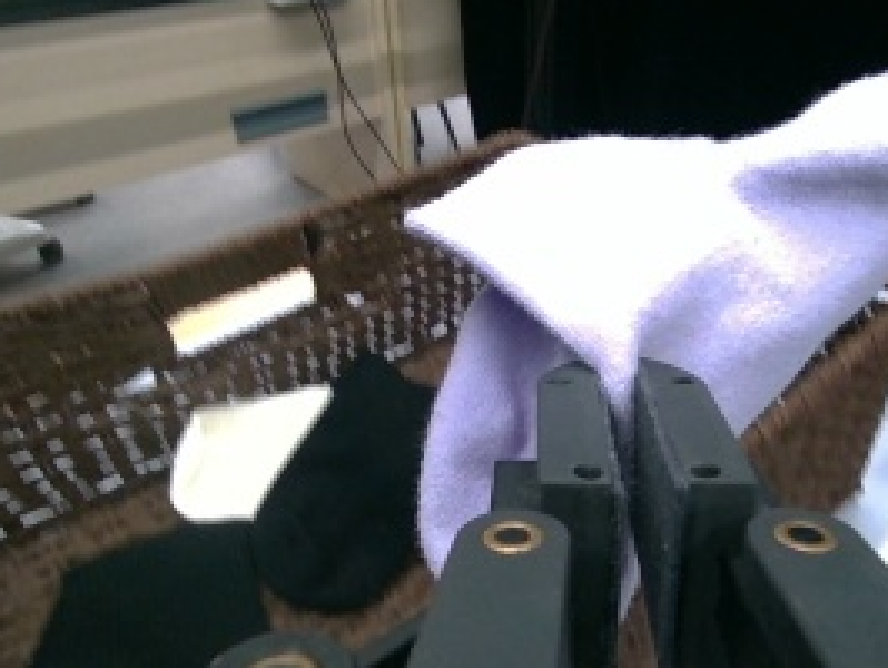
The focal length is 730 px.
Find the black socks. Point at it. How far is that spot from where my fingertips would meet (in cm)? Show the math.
Where the fingertips would meet: at (600, 429), depth ≈ 11.4 cm
Black socks: at (328, 482), depth ≈ 33.3 cm
Ahead = object depth - fingertip depth = 33.3 - 11.4 = 21.9 cm
Right of the fingertips ≈ -10.6 cm
Down from the fingertips ≈ 3.9 cm
Total distance = √(ahead² + right² + down²) = √(21.9² + (-10.6)² + 3.9²) = 24.6 cm
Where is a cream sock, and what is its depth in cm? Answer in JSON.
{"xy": [242, 459], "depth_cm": 35.3}
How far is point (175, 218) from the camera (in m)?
1.98
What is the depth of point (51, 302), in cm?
30.7
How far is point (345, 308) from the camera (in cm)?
40.7
